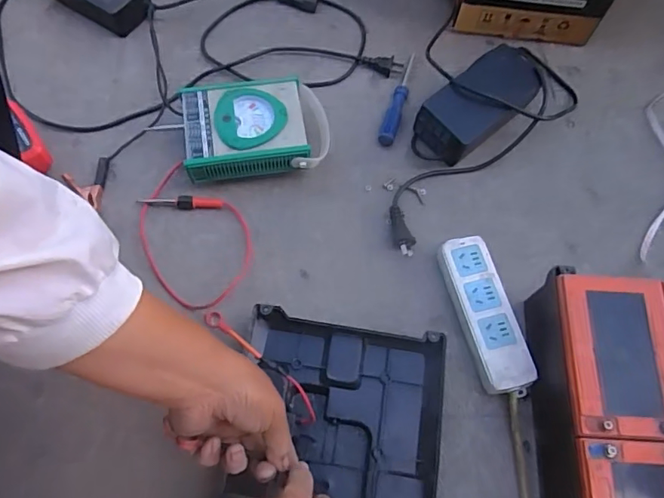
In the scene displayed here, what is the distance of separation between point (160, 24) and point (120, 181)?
26.0cm

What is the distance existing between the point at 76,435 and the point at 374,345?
333 millimetres

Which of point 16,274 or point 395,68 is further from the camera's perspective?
point 395,68

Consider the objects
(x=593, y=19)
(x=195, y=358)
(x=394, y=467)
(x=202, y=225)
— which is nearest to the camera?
(x=195, y=358)

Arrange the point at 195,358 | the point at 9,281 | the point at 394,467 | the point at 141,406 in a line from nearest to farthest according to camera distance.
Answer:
the point at 9,281 < the point at 195,358 < the point at 394,467 < the point at 141,406

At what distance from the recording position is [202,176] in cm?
61.6

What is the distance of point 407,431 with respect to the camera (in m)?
0.529

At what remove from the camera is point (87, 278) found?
304 mm

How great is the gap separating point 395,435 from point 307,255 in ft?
0.729

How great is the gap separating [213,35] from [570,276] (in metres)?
0.573

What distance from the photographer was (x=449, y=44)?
0.776 m

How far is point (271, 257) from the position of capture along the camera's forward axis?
2.008ft

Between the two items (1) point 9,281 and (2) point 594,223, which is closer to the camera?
(1) point 9,281

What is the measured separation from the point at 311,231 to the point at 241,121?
0.156 m

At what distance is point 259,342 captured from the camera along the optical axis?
0.559 meters

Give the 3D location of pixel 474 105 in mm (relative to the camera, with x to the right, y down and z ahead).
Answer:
(175, -177, 642)

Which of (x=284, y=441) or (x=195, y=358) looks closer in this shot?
(x=195, y=358)

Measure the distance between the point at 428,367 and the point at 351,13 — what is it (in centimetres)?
52.5

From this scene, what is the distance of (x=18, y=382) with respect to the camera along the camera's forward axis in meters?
0.573

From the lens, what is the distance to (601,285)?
510 mm

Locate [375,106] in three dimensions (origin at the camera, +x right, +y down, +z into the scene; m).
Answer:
(0.059, -0.193, 0.708)

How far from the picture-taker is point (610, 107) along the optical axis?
731 millimetres

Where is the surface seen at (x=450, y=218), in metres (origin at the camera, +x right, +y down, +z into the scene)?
(0.144, -0.037, 0.637)
